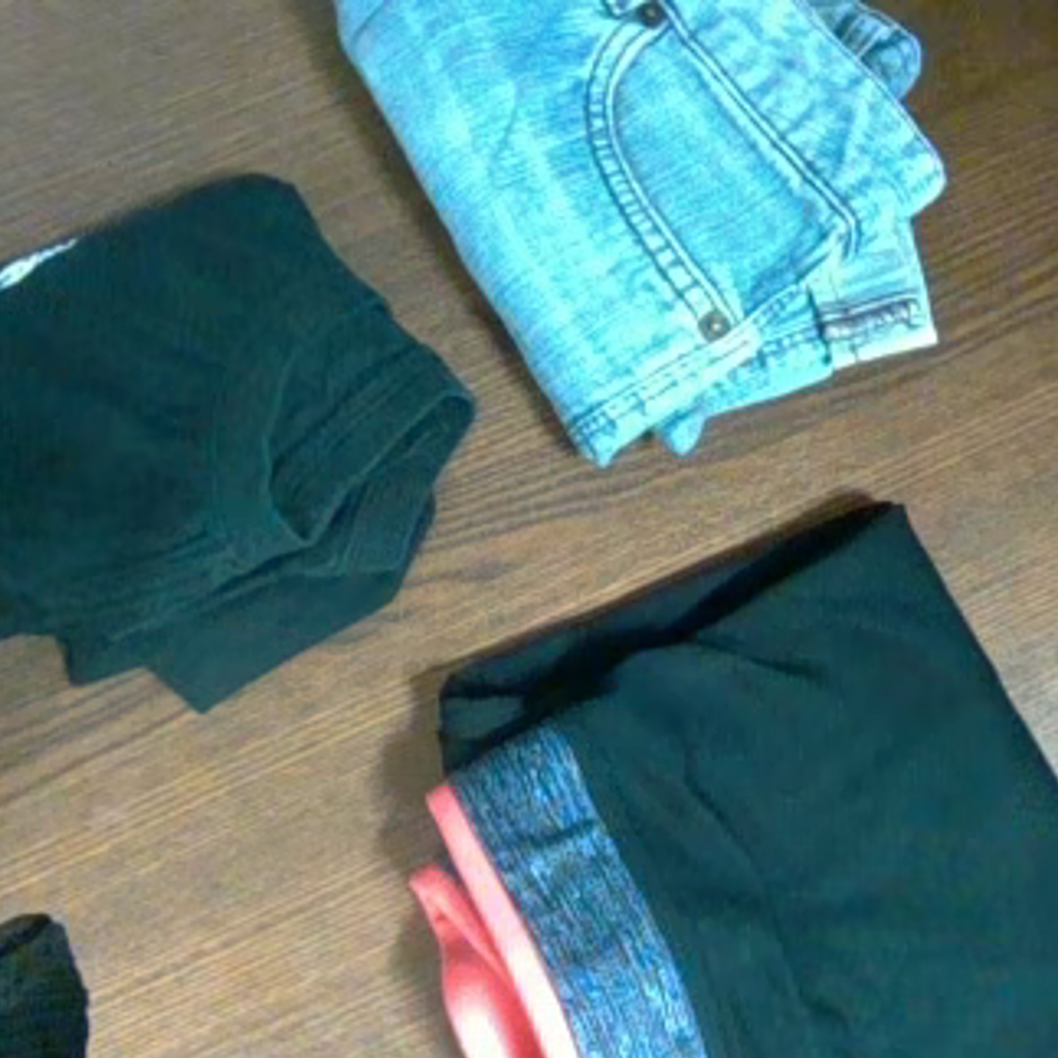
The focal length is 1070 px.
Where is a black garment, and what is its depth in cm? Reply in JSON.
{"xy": [181, 414], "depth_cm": 33.6}
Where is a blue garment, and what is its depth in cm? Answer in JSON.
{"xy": [676, 162], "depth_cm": 35.0}
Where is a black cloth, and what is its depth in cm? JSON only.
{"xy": [830, 800], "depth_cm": 33.5}
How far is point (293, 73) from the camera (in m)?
0.40
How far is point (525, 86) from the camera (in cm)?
34.9
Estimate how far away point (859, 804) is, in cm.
33.6
